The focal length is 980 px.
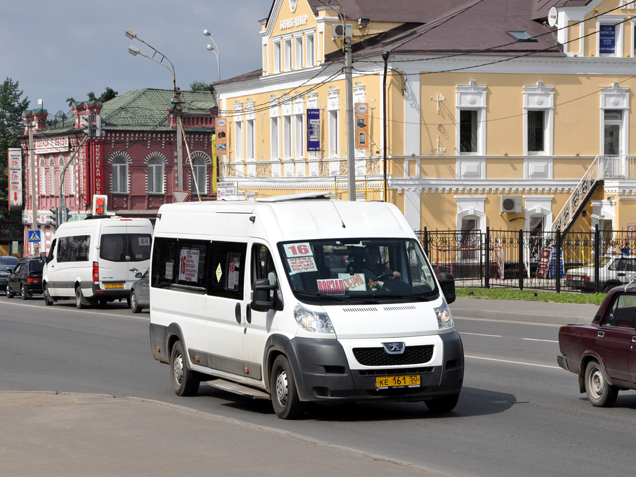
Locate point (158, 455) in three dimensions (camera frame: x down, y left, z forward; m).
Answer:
(1.77, 1.30, 8.05)

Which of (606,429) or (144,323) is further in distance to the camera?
(144,323)

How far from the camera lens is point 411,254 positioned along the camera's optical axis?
11.1m

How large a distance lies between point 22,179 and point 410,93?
4373cm

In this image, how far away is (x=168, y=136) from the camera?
67.2m

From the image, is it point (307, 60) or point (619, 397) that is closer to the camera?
point (619, 397)

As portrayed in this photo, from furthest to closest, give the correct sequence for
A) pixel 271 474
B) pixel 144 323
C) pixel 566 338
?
1. pixel 144 323
2. pixel 566 338
3. pixel 271 474

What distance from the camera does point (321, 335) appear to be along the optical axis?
10000 millimetres

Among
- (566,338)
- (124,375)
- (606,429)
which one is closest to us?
(606,429)

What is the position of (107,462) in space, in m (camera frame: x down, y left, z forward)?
(1.77, 1.66, 7.77)

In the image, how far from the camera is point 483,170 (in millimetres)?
40820

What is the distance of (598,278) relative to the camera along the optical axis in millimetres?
29875

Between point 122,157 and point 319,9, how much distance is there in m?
26.2

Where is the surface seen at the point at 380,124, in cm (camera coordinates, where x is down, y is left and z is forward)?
(-467, -256, 4019)

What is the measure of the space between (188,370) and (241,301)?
1.82 meters

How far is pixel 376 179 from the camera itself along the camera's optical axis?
40.4 metres

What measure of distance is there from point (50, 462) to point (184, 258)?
5226 millimetres

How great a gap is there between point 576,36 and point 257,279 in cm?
3305

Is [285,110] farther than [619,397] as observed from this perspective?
Yes

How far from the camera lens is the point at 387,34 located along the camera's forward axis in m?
44.1

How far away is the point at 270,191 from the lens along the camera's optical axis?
47847 millimetres

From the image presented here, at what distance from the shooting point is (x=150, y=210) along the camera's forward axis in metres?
65.7

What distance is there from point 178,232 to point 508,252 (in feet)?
76.9
